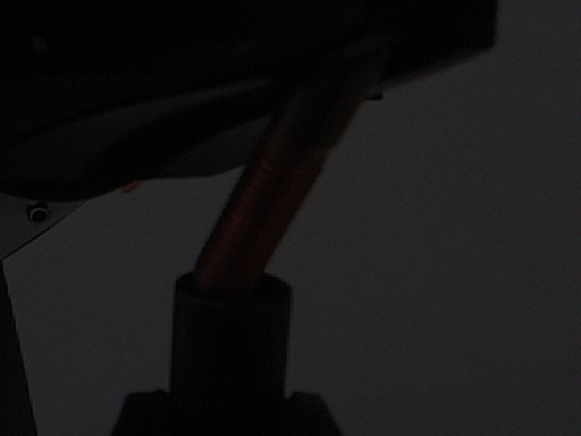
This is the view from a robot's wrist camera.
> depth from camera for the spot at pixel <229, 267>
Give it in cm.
Around 10.3 centimetres.
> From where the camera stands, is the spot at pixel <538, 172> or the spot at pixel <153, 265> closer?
The spot at pixel <538, 172>.
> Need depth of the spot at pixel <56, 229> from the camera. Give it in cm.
Around 63.6 centimetres.
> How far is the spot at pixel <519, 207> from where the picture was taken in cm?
Around 44.7 centimetres.
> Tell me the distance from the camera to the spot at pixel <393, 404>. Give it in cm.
Around 40.1 centimetres.
